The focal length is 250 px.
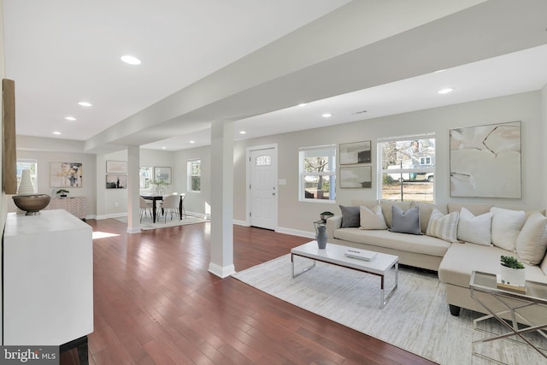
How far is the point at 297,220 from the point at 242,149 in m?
2.52

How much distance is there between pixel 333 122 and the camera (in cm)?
478

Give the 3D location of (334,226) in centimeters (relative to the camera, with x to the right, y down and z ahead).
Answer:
(100, 73, 407)

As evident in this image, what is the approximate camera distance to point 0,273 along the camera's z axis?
1.02 m

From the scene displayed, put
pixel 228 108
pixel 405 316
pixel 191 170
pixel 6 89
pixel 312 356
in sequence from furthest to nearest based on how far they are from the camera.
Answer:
pixel 191 170
pixel 228 108
pixel 405 316
pixel 312 356
pixel 6 89

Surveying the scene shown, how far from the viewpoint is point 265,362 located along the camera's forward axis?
5.67ft

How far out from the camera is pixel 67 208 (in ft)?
22.9

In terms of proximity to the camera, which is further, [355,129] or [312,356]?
[355,129]

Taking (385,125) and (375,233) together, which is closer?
(375,233)

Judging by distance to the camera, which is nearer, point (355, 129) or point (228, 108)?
point (228, 108)

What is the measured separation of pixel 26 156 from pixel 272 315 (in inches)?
325

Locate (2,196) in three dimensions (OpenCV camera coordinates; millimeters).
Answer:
(-1531, 77, 1409)

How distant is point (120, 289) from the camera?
113 inches

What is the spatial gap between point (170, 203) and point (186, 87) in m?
4.92

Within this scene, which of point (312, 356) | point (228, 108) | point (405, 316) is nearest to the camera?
point (312, 356)

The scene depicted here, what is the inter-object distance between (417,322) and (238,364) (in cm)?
158

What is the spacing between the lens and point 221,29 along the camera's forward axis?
1834 mm

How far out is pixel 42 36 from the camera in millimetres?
1900

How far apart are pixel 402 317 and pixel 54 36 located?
372 cm

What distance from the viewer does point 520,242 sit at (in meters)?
2.58

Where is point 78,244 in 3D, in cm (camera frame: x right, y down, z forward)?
(-98, 31, 125)

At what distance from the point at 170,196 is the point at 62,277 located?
623 cm

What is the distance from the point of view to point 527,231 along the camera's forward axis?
98.7 inches
